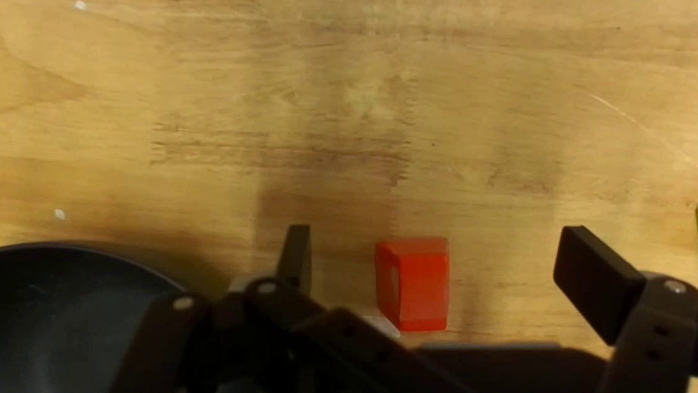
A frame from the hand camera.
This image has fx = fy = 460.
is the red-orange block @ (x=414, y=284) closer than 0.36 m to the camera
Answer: Yep
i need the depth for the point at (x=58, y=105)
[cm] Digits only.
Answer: 23.7
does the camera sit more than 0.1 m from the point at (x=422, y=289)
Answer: Yep
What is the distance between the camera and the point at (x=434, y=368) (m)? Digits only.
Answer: 0.078
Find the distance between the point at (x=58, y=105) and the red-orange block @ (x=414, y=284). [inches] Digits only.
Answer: 7.9
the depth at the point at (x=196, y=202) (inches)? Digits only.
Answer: 9.5
